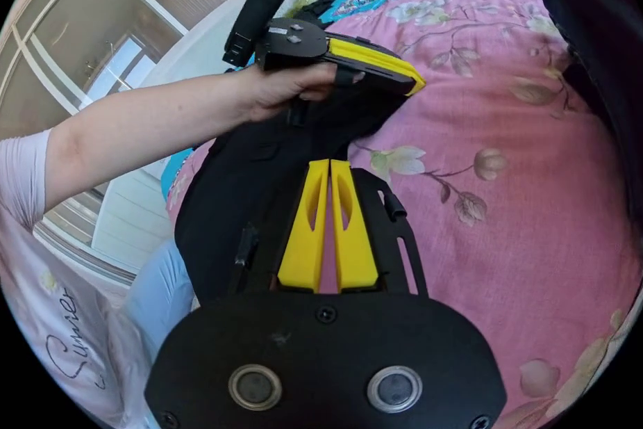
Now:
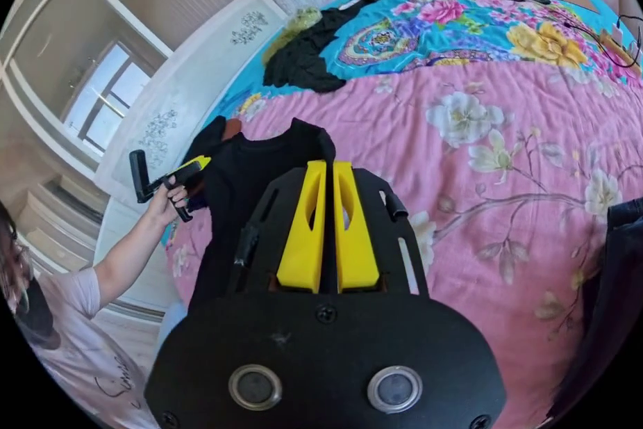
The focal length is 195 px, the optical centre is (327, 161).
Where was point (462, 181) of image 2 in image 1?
[411, 35]
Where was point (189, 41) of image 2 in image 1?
[203, 22]
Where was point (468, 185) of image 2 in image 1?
[417, 35]
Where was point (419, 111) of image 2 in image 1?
[383, 17]
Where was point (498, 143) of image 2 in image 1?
[442, 13]
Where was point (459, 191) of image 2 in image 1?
[410, 40]
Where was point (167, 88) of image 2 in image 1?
[182, 60]
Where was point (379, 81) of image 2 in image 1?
[358, 15]
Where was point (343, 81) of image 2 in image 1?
[331, 23]
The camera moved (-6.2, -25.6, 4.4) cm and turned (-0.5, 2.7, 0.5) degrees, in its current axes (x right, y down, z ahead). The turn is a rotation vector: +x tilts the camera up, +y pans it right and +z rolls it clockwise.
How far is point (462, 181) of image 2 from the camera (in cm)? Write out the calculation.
Match in image 1: (411, 35)
Lens distortion: too large to triangulate
Depth by eye ≈ 24.4 cm
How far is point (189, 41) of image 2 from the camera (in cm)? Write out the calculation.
Match in image 1: (203, 22)
Lens distortion: too large to triangulate
Depth by eye ≈ 100.7 cm
